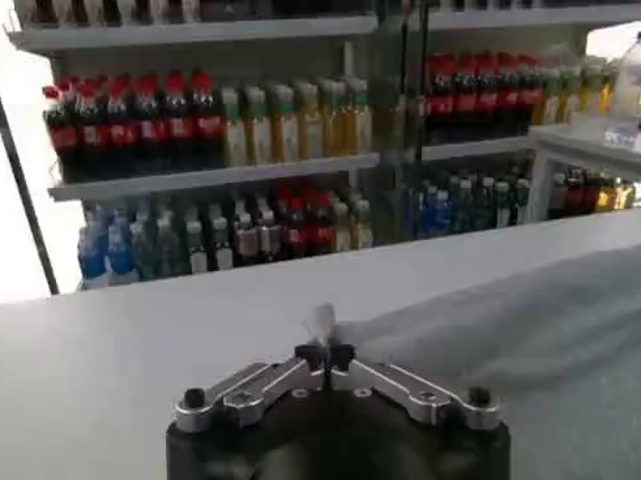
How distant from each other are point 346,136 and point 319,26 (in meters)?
0.29

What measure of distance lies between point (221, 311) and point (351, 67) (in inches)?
52.43

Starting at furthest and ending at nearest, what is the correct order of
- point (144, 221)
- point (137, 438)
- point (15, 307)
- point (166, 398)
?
point (144, 221) > point (15, 307) > point (166, 398) > point (137, 438)

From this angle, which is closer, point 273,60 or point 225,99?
point 225,99

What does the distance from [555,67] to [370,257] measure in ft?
4.09

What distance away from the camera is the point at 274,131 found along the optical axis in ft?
3.89

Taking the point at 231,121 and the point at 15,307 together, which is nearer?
the point at 15,307

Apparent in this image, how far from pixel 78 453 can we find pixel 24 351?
0.14 m

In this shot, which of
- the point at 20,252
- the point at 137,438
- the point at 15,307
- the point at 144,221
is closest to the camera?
the point at 137,438

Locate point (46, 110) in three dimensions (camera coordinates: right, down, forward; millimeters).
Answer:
(-681, -322, 1030)

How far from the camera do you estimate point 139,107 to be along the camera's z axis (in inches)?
41.88

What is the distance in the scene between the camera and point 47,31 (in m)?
0.95

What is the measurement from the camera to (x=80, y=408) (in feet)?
0.92

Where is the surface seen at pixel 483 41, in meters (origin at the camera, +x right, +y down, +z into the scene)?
(0.584, -0.715, 1.583)

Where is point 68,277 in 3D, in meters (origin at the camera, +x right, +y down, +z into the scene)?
(-1.063, 0.157, 1.752)

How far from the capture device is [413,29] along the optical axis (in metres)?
1.06

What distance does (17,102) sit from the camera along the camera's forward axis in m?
1.51

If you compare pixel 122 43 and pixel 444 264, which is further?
pixel 122 43

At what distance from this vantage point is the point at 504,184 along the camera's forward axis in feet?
4.67

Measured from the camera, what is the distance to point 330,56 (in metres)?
1.49

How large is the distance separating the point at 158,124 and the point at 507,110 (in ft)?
3.35

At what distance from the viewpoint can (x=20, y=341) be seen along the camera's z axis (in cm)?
35.2

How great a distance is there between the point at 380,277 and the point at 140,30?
2.987 feet
